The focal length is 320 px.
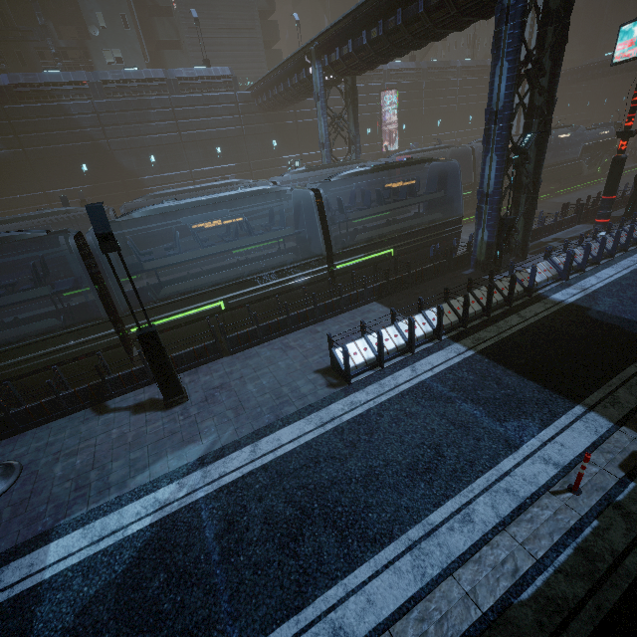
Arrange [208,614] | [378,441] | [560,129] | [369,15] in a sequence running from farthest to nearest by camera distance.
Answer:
[560,129]
[369,15]
[378,441]
[208,614]

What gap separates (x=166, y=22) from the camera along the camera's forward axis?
120 ft

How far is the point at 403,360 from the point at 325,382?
8.33ft

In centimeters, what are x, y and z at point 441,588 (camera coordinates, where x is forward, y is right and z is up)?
(483, 186, -410)

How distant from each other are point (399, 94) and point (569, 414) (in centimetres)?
4287

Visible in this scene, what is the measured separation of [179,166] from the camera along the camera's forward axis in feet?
100

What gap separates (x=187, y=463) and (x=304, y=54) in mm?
25473

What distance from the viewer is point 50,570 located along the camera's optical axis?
19.0 ft

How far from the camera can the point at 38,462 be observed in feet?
26.7

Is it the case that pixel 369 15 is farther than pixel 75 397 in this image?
Yes

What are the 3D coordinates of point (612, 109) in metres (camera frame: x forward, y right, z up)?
(59.94, 55.35, 39.24)

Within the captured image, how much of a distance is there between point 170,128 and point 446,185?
2575 centimetres

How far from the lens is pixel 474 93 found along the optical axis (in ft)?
143

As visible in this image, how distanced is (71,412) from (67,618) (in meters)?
6.03

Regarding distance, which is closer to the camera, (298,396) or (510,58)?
(298,396)

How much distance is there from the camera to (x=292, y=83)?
2427 centimetres

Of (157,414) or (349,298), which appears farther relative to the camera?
(349,298)

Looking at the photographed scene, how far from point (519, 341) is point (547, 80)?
35.6 ft

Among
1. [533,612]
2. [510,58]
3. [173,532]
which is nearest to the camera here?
[533,612]

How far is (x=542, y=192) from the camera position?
3158 cm

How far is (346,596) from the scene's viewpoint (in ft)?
16.1

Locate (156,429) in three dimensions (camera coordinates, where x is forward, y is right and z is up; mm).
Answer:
(8641, -4388, -3011)

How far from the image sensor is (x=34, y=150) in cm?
2534
